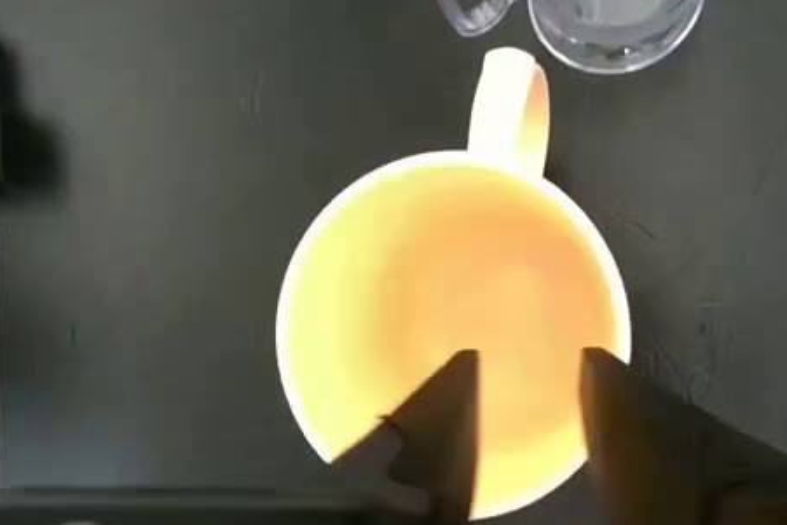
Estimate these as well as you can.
| claw tip to the small handle near (473, 21) distance | 0.153 metres |
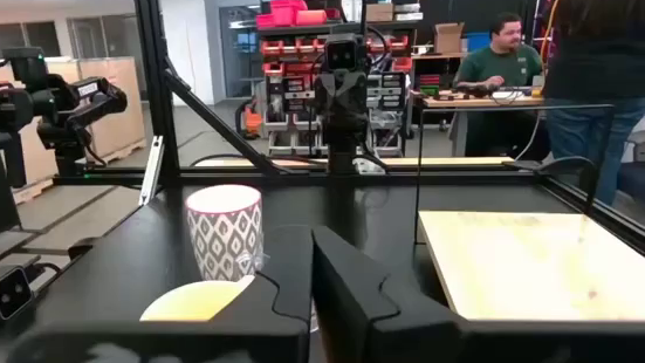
| claw tip to the white patterned mug near (225, 207) distance | 0.214 metres |
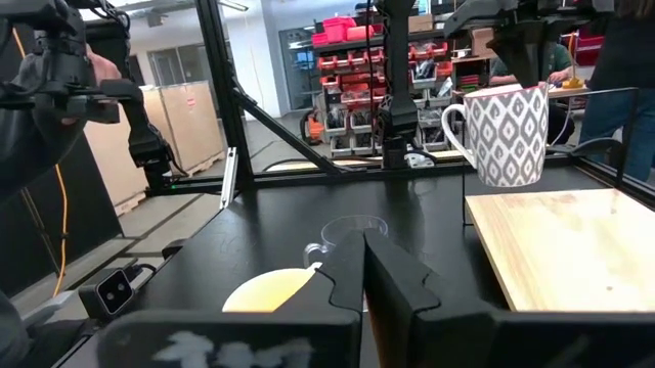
| claw tip to the cup near (504, 110) distance | 0.299 metres |
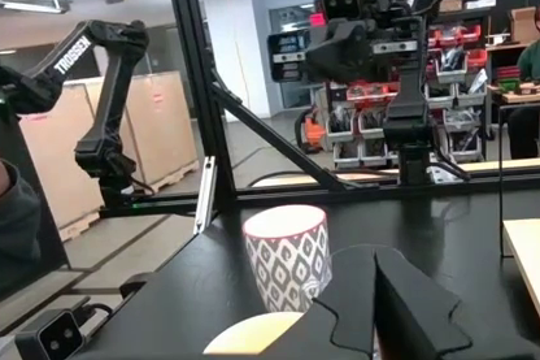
| claw tip to the cup near (286, 230) distance | 0.213 metres |
